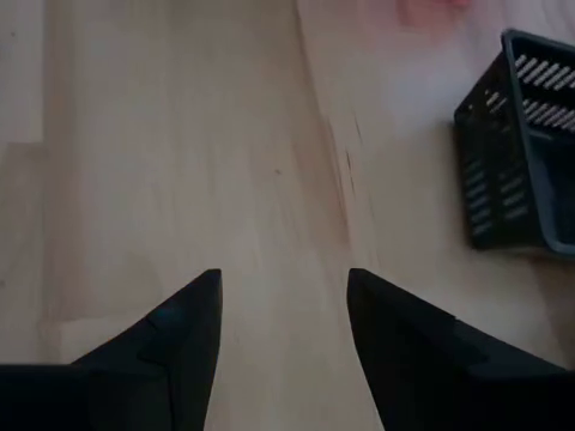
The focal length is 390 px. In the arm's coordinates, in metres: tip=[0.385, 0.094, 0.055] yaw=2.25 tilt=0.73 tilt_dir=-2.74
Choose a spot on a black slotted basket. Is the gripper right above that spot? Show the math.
Black slotted basket: pixel (542, 111)
Going straight down, the gripper lands at: (234, 308)
Error right in the image ≈ 0.177 m
Error up in the image ≈ 0.114 m
Image right, in the arm's axes = (cos(yaw), sin(yaw)) = (cos(2.25), sin(2.25)) = (-0.628, 0.778)
Image up, in the arm's axes = (-sin(yaw), cos(yaw)) = (-0.778, -0.628)
Move = error right × image right + error up × image up = 0.177 × (-0.628, 0.778) + 0.114 × (-0.778, -0.628) = (-0.200, 0.066) m
Target = tip + move = (0.385, 0.094) + (-0.200, 0.066) = (0.185, 0.160) m
Distance to move = √((-0.200)² + 0.066²) = 0.211 m
Lined up (within 0.02 m)? 0.211 ≥ 0.02, so no
